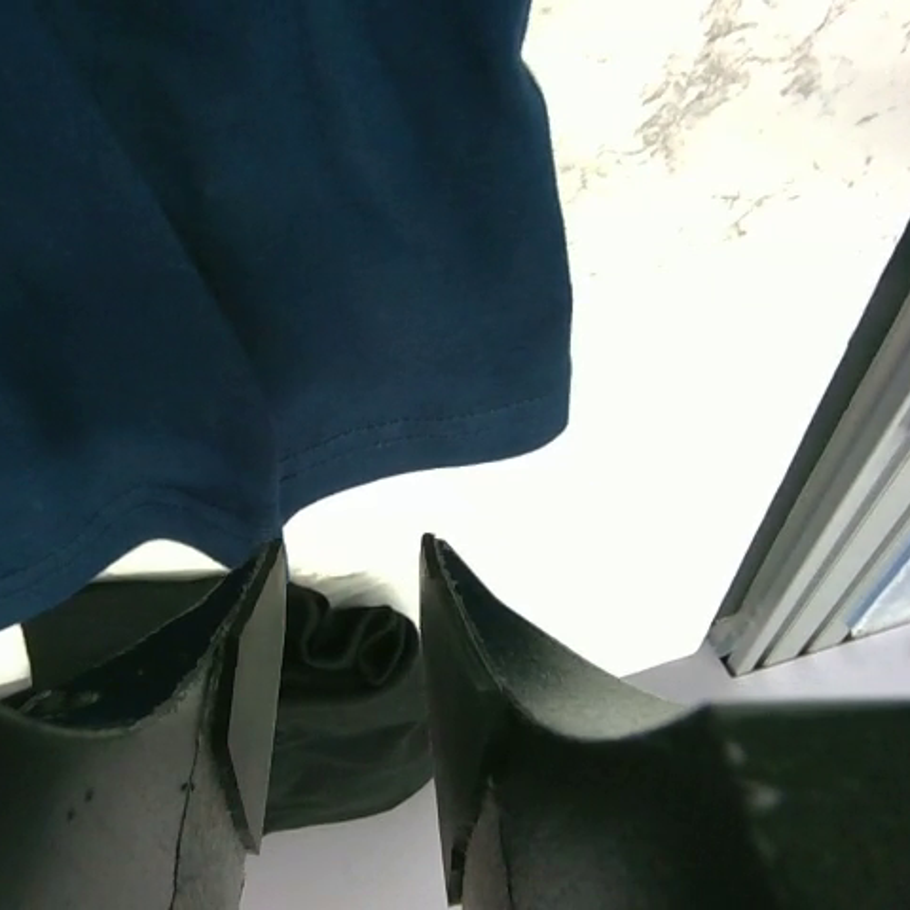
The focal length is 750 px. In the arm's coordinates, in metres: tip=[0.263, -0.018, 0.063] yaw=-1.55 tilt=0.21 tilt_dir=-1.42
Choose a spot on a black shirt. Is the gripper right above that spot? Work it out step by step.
Black shirt: pixel (347, 704)
Spot straight below the gripper: (309, 390)
Offset right in the picture ≈ 0.002 m
Offset up in the picture ≈ -0.115 m
Picture right, in the arm's axes = (cos(yaw), sin(yaw)) = (cos(-1.55), sin(-1.55)) = (0.021, -1.000)
Picture up, in the arm's axes = (-sin(yaw), cos(yaw)) = (1.000, 0.021)
Move = offset right × picture right + offset up × picture up = 0.002 × (0.021, -1.000) + (-0.115) × (1.000, 0.021) = (-0.115, -0.004) m
Goal = tip + move = (0.263, -0.018) + (-0.115, -0.004) = (0.148, -0.022) m
Length of the move = √((-0.115)² + (-0.004)²) = 0.115 m
Lined up (within 0.02 m)? 0.115 ≥ 0.02, so no
